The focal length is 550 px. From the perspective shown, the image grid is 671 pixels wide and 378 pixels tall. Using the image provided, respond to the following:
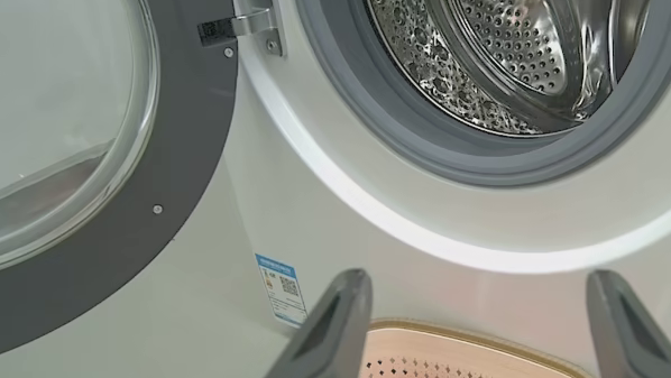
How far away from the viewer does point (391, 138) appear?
19.13 inches

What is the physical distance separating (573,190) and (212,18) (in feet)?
1.020

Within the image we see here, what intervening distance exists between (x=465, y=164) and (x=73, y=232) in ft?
0.967

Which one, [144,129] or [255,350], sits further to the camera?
[255,350]

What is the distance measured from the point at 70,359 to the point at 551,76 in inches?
28.76

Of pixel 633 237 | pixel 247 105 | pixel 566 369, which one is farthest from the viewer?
pixel 247 105

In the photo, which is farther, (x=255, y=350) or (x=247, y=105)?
(x=255, y=350)

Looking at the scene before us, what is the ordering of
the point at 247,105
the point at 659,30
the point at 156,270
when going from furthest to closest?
the point at 156,270 > the point at 247,105 > the point at 659,30

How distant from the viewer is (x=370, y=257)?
0.549 m

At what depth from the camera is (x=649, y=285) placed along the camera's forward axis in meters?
0.369

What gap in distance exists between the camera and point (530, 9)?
0.697 m

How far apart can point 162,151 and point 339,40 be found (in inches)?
6.63

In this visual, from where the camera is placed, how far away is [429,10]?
28.75 inches

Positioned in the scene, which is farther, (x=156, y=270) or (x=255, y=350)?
(x=156, y=270)

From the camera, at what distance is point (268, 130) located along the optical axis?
554mm

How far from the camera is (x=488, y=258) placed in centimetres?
46.6

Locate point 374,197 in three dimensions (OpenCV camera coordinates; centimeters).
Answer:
(3.7, 0.9, 53.3)

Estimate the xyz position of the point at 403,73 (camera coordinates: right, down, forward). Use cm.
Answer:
(6.5, -11.1, 53.7)

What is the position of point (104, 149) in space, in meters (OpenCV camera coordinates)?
(-0.162, -0.027, 0.440)

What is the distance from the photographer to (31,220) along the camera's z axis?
16.60 inches

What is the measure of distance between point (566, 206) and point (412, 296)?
191 mm

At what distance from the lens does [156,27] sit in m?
0.440

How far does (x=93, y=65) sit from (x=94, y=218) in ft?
0.357
